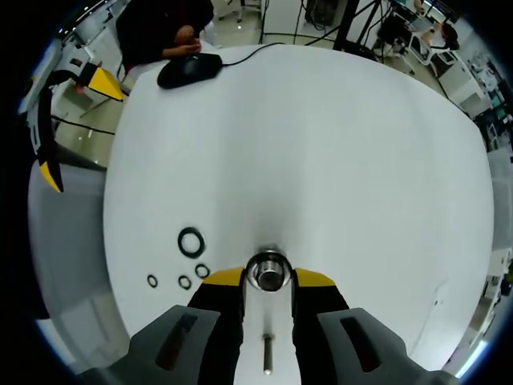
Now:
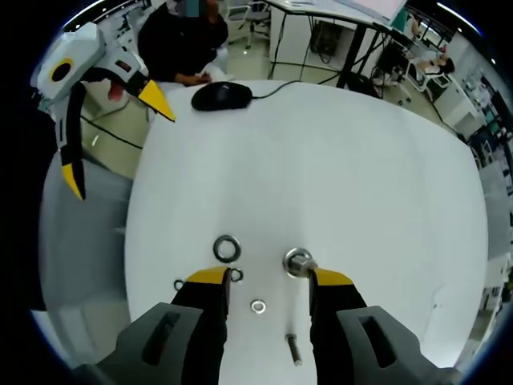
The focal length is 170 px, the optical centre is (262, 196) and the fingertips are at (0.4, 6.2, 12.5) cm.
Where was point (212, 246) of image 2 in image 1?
[177, 239]
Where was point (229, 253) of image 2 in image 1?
[193, 247]
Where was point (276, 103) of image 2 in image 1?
[251, 70]
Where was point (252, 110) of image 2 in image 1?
[221, 80]
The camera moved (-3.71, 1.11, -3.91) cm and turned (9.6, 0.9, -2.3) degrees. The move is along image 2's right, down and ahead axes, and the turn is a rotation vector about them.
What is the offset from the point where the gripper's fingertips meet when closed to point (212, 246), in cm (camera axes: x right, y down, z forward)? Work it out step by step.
In image 1: (177, 239)
Lens distortion: too large to triangulate
Depth by eye ≈ 20.0 cm
Right of the camera ≈ -6.4 cm
Down from the camera ≈ 6.3 cm
From the fingertips = (right, down, depth) - fingertips = (-6.4, 6.3, 20.0) - (0.4, 6.2, 12.5) = (-6.8, 0.1, 7.5) cm
Between the fingers? no
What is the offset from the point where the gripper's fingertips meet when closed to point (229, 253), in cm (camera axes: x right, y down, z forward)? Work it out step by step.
In image 1: (193, 247)
Lens distortion: too large to triangulate
Depth by eye ≈ 19.8 cm
Right of the camera ≈ -4.1 cm
Down from the camera ≈ 7.1 cm
From the fingertips = (right, down, depth) - fingertips = (-4.1, 7.1, 19.8) - (0.4, 6.2, 12.5) = (-4.5, 0.9, 7.3) cm
Between the fingers? no
